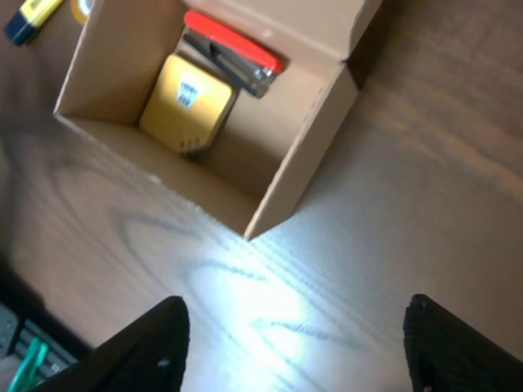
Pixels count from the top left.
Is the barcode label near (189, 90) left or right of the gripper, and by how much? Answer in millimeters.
101 mm to the left, more or less.
